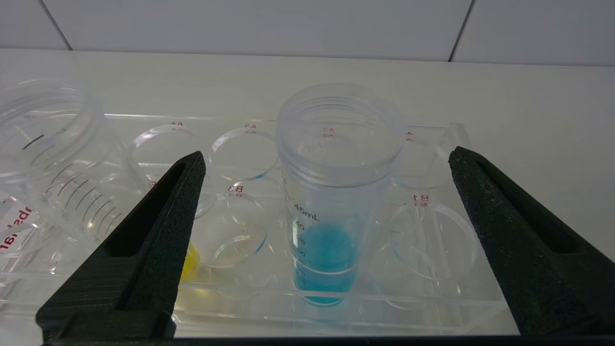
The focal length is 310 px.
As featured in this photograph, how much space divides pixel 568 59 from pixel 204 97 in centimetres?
35.2

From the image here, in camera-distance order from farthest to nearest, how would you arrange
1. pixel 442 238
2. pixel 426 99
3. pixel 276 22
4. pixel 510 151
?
pixel 276 22 > pixel 426 99 > pixel 510 151 > pixel 442 238

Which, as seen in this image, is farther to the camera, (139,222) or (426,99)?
(426,99)

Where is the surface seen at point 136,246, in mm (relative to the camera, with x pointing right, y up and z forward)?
(-43, -19, 79)

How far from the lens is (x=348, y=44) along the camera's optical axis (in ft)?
1.025

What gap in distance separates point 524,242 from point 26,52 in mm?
444

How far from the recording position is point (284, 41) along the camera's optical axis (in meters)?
0.314

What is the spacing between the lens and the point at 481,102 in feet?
0.886

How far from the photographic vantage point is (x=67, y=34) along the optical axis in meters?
0.315

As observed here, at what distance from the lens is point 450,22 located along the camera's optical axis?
30.0 centimetres

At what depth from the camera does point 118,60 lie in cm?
30.3

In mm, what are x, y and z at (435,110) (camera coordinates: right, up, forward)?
(112, 52, 264)

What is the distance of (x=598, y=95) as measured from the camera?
0.886 ft

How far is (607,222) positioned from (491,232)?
0.171 meters

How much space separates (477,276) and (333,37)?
0.248m

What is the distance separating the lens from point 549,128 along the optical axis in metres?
0.250

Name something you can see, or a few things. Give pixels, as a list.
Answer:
- rack (433, 298)

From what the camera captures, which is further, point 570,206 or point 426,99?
point 426,99
